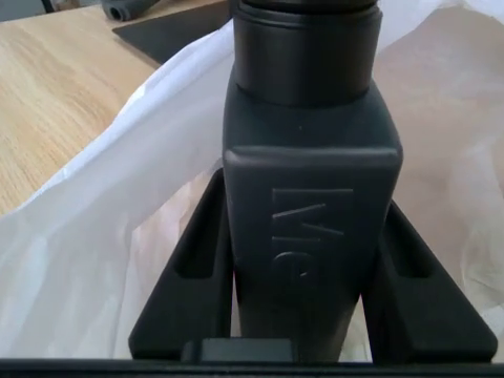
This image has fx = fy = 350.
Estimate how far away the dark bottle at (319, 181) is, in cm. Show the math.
Physical size ~ 3.2 cm
Endpoints: (226, 181), (395, 181)
Size in the image = 395 - 226 = 169 px
Distance = focal length * physical size / size in the image = 350 * 3.2 / 169 = 6.6 cm
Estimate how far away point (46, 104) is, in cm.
29.4
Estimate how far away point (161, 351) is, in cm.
6.3
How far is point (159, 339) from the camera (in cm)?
6.5
